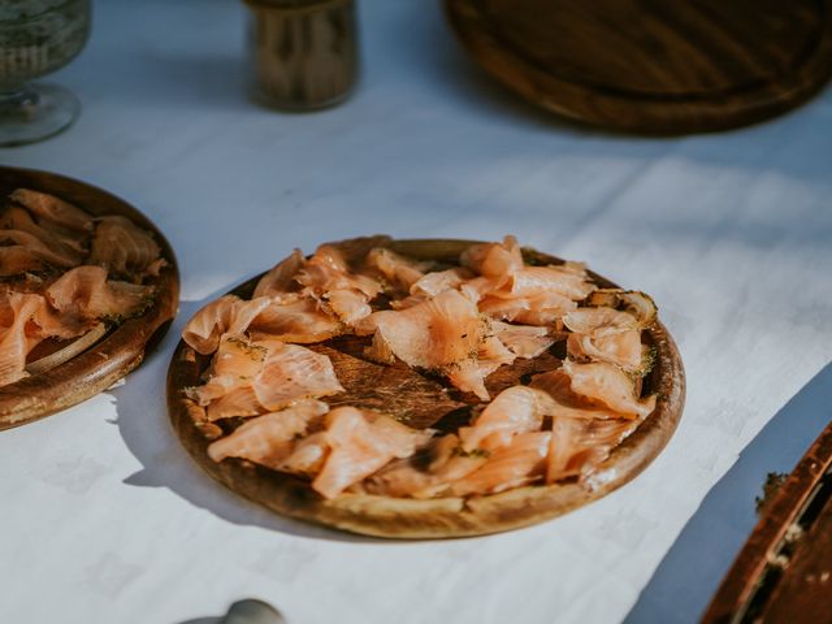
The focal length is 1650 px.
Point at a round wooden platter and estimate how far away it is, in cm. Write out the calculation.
Position in the image: (437, 415)
Endpoints: (180, 438), (675, 427)
Size in pixels = √((675 - 180)² + (438 - 427)²) = 495 px
Real size ≈ 28.9 cm
Depth = focal length × real size / size in pixels = 1650 × 28.9 / 495 = 96.3 cm
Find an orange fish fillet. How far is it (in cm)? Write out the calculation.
Position in the image: (269, 434)
Endpoints: (213, 459), (328, 408)
Size in pixels = √((328 - 213)² + (459 - 408)²) = 126 px
Real size ≈ 7.2 cm
Depth = focal length × real size / size in pixels = 1650 × 7.2 / 126 = 94.3 cm
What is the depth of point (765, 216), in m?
1.253
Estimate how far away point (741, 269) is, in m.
1.192
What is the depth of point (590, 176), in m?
1.291
